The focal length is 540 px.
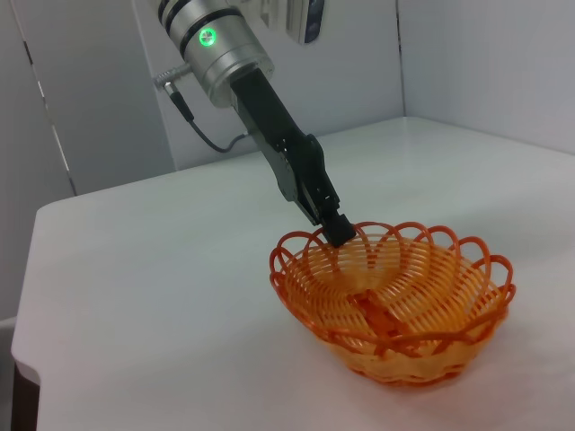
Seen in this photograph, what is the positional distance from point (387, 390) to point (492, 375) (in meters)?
0.060

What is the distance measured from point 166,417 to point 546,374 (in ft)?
0.714

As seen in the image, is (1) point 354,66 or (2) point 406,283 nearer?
(2) point 406,283

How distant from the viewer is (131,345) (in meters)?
0.401

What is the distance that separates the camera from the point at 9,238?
3.856ft

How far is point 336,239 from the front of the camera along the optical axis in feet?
1.286

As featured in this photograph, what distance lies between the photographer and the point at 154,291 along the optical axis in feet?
1.560

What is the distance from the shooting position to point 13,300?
1.212 meters

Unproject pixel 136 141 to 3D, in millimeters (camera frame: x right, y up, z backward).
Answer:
(-335, 161, -1165)

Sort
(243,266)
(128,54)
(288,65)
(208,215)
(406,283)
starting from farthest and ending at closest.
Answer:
1. (128,54)
2. (288,65)
3. (208,215)
4. (243,266)
5. (406,283)

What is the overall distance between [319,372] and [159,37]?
0.608 m

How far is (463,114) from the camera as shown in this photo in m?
0.791

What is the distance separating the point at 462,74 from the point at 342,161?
0.213 metres

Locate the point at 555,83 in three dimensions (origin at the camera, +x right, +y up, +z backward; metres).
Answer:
(0.295, 0.150, -0.619)

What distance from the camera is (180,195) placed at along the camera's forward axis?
717 mm

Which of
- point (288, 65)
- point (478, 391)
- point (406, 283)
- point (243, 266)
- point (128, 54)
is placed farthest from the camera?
point (128, 54)

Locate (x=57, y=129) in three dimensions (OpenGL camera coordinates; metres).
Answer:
(-0.474, 0.176, -1.106)

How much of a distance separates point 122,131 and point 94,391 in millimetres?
876

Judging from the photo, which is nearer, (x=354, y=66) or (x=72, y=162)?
(x=354, y=66)

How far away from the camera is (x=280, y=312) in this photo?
410 mm

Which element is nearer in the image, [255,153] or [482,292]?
[482,292]

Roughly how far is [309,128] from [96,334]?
557 mm

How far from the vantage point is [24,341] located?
1.414ft
